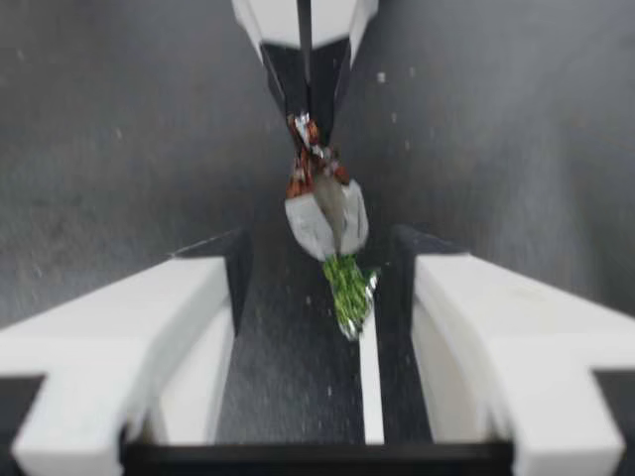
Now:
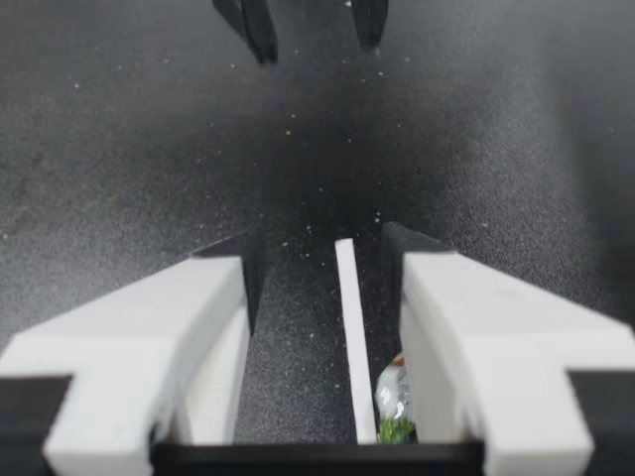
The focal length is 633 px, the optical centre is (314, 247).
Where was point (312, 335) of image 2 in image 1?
[332, 386]
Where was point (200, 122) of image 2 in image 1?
[235, 177]
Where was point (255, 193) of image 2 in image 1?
[283, 247]
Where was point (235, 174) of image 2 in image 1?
[265, 227]
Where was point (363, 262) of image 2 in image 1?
[384, 319]
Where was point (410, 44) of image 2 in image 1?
[435, 119]
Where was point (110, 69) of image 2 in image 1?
[152, 122]
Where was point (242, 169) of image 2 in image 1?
[272, 223]
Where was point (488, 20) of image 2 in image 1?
[509, 103]
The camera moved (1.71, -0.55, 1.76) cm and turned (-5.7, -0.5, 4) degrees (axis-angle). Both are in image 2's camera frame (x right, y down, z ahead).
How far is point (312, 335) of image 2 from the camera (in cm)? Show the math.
Same point in image 1: (332, 386)
Lens distortion: small
Corrected for the turn = (332, 386) rotated by (5.7, 0.5, -4) degrees = (345, 320)
Disparity in x = 345 - 312 = 33 px
Pixels from centre = 345 - 314 = 31 px
Depth = (focal length · move right - pixels from centre · move ahead) / disparity = (633 · 1.71 - 31 · 1.76) / 33 = (1082.43 - 54.56) / 33 = 1027.87 / 33 = 31.1 cm
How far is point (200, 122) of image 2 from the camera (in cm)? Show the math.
Same point in image 1: (235, 177)
Lens distortion: small
Corrected for the turn = (235, 177) rotated by (5.7, 0.5, -4) degrees = (232, 118)
Disparity in x = 232 - 200 = 32 px
Pixels from centre = 232 - 314 = -82 px
Depth = (focal length · move right - pixels from centre · move ahead) / disparity = (633 · 1.71 - (-82) · 1.76) / 32 = (1082.43 - (-144.32)) / 32 = 1226.75 / 32 = 38.3 cm
